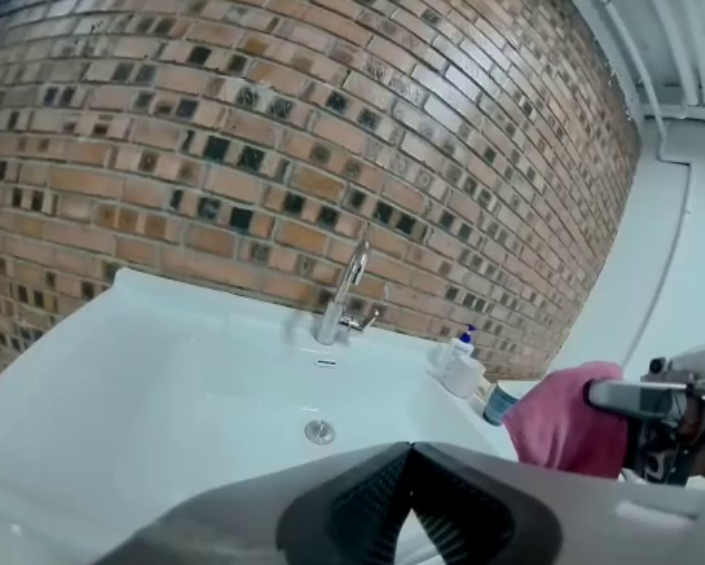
Looking through the camera, point column 562, row 400 is about 143 millimetres away.
Looking through the camera, the faucet at column 340, row 300 is about 528 millimetres away.
The camera's distance to the drain at column 318, row 429 comes out to 420 millimetres.
Seen from the camera, the pink cloth at column 566, row 420 lies at a depth of 134 millimetres.
Point column 591, row 212 is at a depth of 711 millimetres.
In the real scene, the faucet at column 340, row 300 and the drain at column 318, row 429 are separated by 282 millimetres, point to point.
Out of point column 261, row 155 and point column 570, row 331, the one further from the camera is point column 570, row 331.
The distance between the lens and point column 259, row 460 is 331 millimetres.
